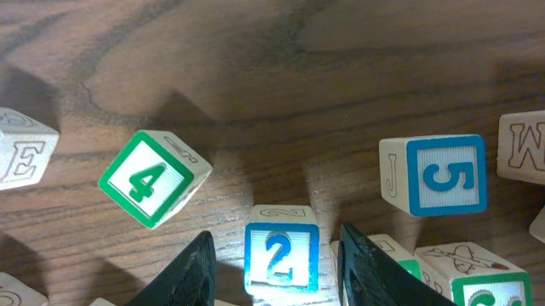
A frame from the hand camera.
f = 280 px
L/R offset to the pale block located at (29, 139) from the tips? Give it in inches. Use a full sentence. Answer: The TCP must translate sideways to align with the pale block located at (29, 139), by 4.4 in to the left.
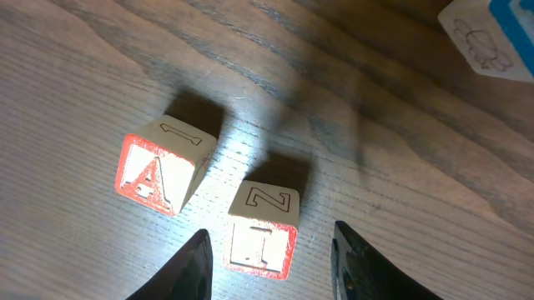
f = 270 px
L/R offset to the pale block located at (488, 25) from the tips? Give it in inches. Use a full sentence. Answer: The TCP must translate sideways to align with the pale block located at (488, 25), by 2.6 in to the right.
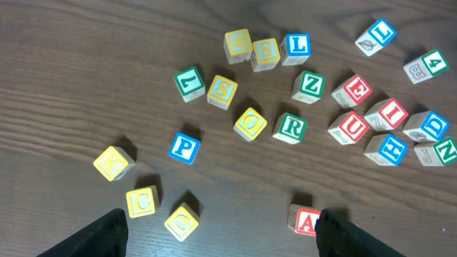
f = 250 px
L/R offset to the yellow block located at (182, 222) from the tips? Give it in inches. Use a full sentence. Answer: The TCP must translate sideways to align with the yellow block located at (182, 222), by 1.7 in to the left.
